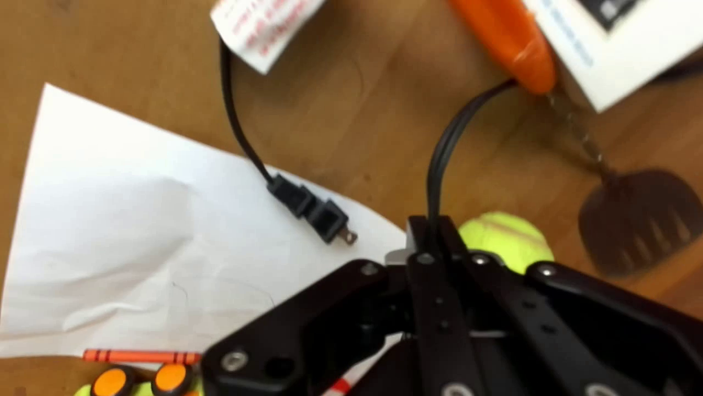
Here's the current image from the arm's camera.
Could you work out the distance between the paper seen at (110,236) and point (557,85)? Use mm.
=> Approx. 250mm.
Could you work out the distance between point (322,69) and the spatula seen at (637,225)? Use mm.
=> Approx. 240mm.
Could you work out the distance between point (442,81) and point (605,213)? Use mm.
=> Approx. 157mm.
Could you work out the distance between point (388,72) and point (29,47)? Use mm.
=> Approx. 152mm.
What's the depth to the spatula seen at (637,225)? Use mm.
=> Approx. 276mm.
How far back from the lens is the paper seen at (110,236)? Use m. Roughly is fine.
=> Approx. 0.22m.
